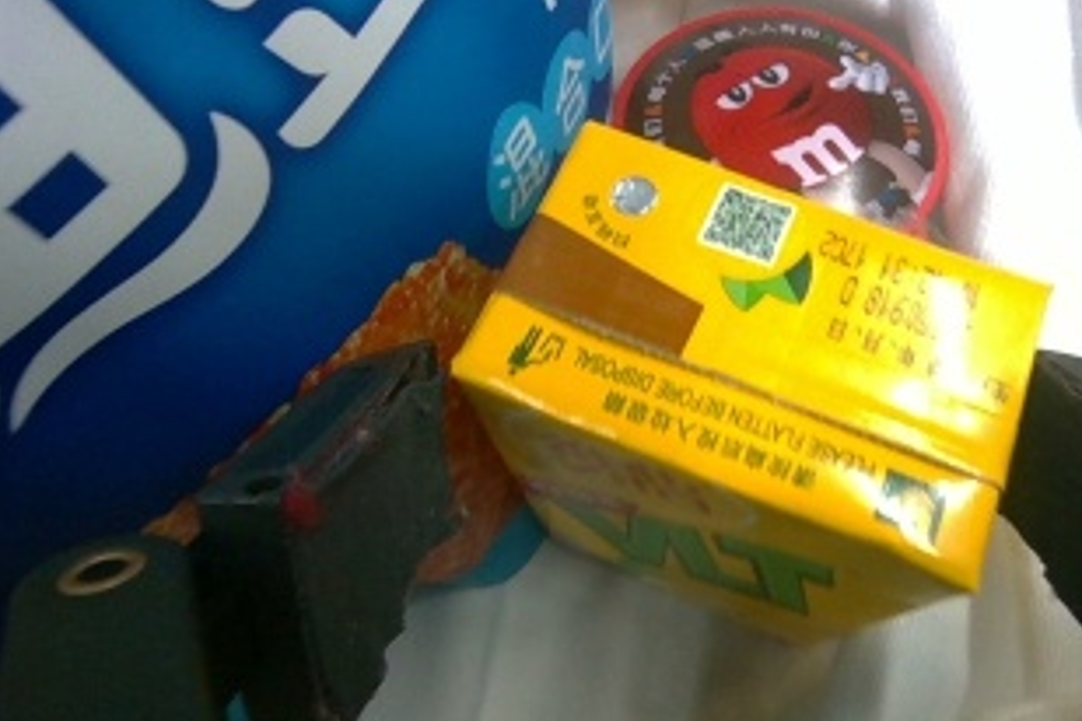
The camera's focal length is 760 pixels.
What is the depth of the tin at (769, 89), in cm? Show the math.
Real size ≈ 6.1 cm
Edges: (652, 48), (946, 151)
Apparent size = √((946 − 652)² + (151 − 48)²) = 312 px
Depth = focal length × real size ÷ apparent size = 760 × 6.1 ÷ 312 = 14.9 cm
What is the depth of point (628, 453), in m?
0.09
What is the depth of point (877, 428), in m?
0.09
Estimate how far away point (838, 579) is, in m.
0.10
